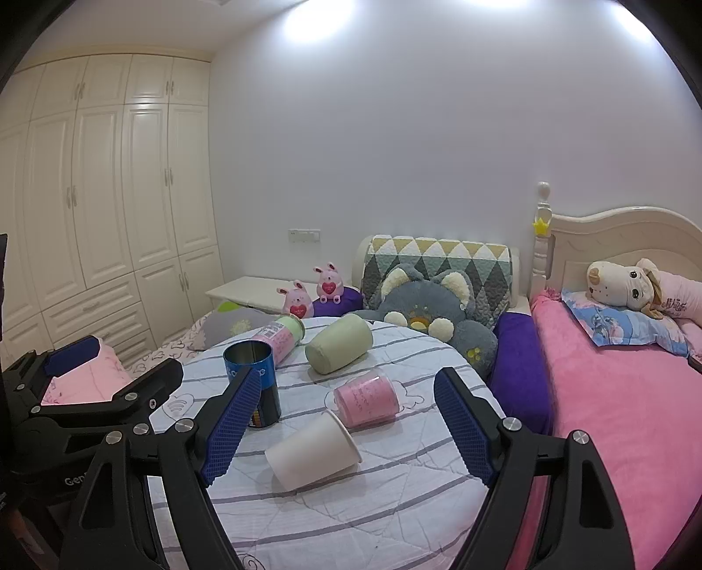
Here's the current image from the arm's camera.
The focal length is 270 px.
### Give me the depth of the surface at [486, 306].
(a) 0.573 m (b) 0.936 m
b

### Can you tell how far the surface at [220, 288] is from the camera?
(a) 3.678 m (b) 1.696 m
b

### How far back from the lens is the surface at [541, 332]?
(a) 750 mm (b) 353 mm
a

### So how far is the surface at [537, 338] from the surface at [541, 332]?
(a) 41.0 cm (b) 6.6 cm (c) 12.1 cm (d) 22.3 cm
b

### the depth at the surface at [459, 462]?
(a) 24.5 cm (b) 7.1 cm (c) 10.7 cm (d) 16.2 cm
a

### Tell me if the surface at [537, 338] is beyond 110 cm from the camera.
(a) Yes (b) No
b

